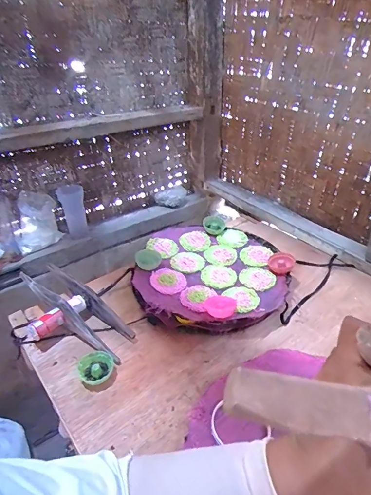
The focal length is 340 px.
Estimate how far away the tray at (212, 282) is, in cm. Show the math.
Endpoints: (131, 279), (288, 279)
Physical size ≈ 37.3 cm
Size in pixels = 288 − 131 = 157 px
Distance from the camera = focal length × physical size / size in pixels = 340 × 37.3 / 157 = 80.8 cm
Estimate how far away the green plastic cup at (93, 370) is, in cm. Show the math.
Endpoints: (76, 366), (115, 366)
Physical size ≈ 6.9 cm
Size in pixels = 115 − 76 = 39 px
Distance from the camera = focal length × physical size / size in pixels = 340 × 6.9 / 39 = 60.2 cm
